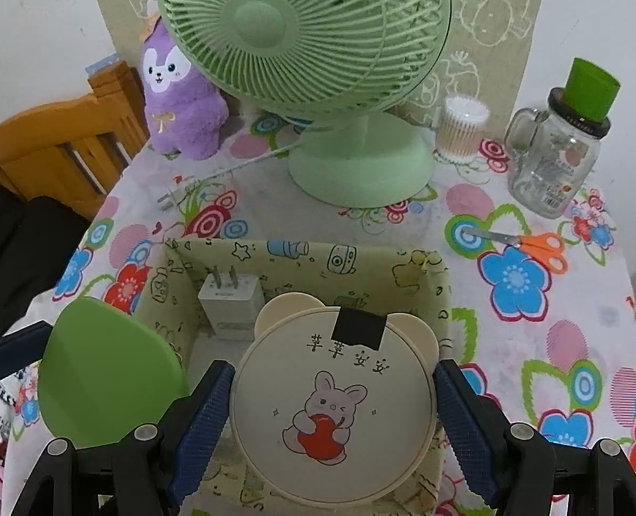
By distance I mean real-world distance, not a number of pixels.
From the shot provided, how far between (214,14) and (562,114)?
30.2cm

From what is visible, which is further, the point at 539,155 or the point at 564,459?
the point at 539,155

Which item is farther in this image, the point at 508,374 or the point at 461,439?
the point at 508,374

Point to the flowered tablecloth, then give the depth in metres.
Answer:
[513, 284], 0.278 metres

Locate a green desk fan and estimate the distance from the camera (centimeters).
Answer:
(310, 22), 15.4 centimeters

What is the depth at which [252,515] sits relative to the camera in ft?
0.63

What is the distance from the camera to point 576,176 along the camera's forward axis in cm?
25.3

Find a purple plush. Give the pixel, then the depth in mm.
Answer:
(182, 97), 353 mm

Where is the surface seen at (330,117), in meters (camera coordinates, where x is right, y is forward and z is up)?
(0.010, 0.260, 0.119)

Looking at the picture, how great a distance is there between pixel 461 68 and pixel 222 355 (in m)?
0.42

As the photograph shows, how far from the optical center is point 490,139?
0.41 metres

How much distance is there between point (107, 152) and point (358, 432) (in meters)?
0.69

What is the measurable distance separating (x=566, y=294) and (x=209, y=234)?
385 millimetres

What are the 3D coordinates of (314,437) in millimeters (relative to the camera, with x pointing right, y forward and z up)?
(-2, 100, -61)

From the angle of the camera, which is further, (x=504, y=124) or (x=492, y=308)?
(x=504, y=124)

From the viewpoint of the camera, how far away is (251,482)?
0.470 feet

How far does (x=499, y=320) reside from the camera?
0.26 metres

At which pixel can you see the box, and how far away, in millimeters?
[315, 257], 203 millimeters

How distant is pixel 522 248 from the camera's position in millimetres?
299

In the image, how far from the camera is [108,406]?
0.332ft

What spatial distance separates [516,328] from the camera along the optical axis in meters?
0.26

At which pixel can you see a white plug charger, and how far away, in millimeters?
(232, 305), 210 millimeters
